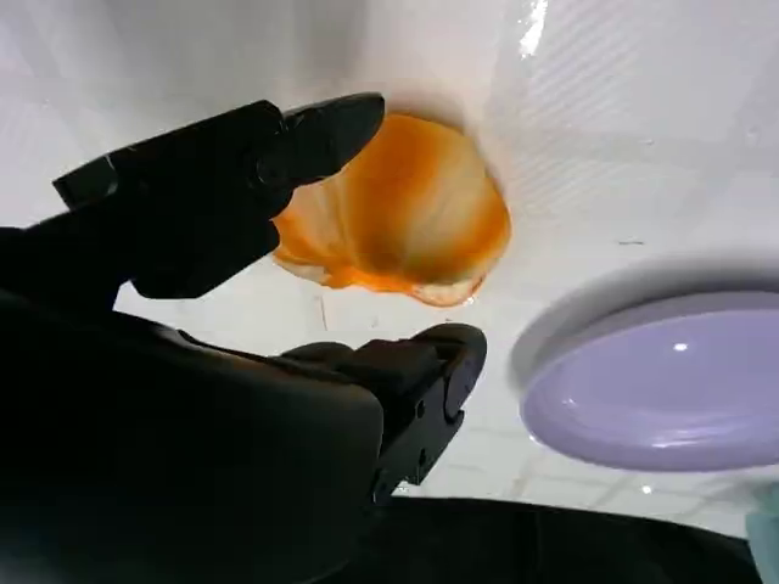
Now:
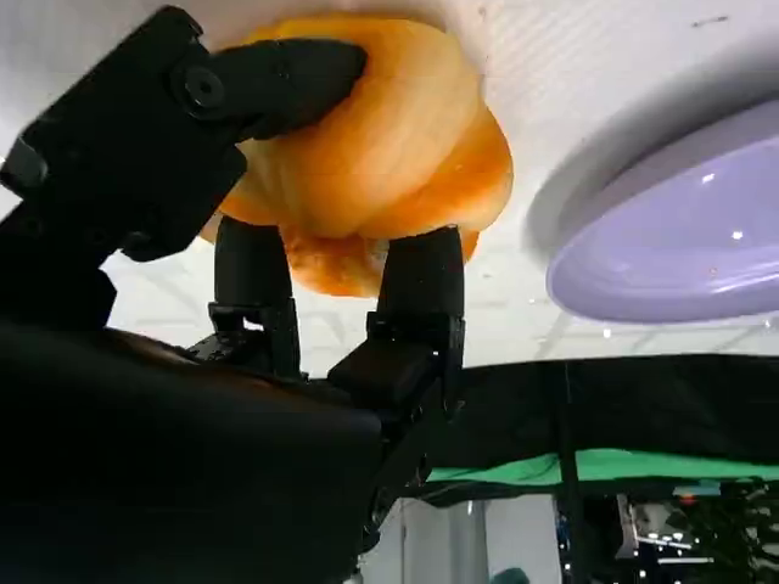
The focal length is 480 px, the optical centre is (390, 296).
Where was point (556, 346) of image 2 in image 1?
[528, 486]
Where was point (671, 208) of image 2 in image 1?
[615, 365]
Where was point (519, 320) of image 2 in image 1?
[496, 450]
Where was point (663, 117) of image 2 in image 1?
[605, 298]
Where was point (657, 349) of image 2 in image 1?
[620, 509]
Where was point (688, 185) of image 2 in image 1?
[625, 349]
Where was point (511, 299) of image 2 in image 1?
[492, 427]
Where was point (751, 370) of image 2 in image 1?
[723, 567]
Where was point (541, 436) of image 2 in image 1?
out of view
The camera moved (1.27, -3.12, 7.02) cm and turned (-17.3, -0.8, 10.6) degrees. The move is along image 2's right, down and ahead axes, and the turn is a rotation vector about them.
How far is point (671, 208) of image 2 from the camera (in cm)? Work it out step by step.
Same point in image 1: (615, 365)
Lens distortion: small
Corrected for the turn = (615, 365) rotated by (17.3, 0.8, -10.6) degrees = (622, 175)
Shift in x = 622 − 671 = -49 px
Pixels from centre = 622 − 390 = 232 px
Depth = (focal length × move right − pixels from centre × move ahead) / shift = (480 × 1.27 − 232 × 7.02) / (-49) = (609.6 − 1628.64) / (-49) = -1019.04 / (-49) = 20.8 cm
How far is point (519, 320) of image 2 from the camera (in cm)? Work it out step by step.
Same point in image 1: (496, 450)
Lens distortion: small
Corrected for the turn = (496, 450) rotated by (17.3, 0.8, -10.6) degrees = (511, 280)
Shift in y = 280 − 320 = -40 px
Pixels from centre = 280 − 296 = -16 px
Depth = (focal length × move down − pixels from centre × move ahead) / shift = (480 × (-3.12) − (-16) × 7.02) / (-40) = (-1497.6 − (-112.32)) / (-40) = -1385.28 / (-40) = 34.6 cm
